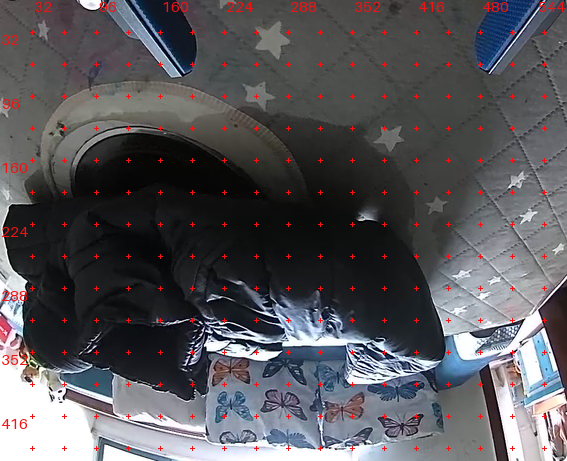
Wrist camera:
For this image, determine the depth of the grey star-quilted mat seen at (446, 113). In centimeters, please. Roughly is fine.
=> 22
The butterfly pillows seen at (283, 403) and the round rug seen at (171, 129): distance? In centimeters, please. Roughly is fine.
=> 154
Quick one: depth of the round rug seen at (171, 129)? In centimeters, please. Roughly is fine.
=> 26
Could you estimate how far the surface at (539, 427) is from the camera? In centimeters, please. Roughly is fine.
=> 247
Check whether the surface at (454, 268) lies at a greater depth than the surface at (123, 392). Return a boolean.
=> false
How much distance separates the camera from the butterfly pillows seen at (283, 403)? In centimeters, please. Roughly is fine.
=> 149
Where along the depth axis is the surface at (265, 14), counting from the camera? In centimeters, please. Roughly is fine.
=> 18
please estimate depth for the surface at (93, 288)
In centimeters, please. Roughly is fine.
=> 26
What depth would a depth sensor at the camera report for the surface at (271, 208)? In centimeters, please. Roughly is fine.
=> 25
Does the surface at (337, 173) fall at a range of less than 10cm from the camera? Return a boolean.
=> false
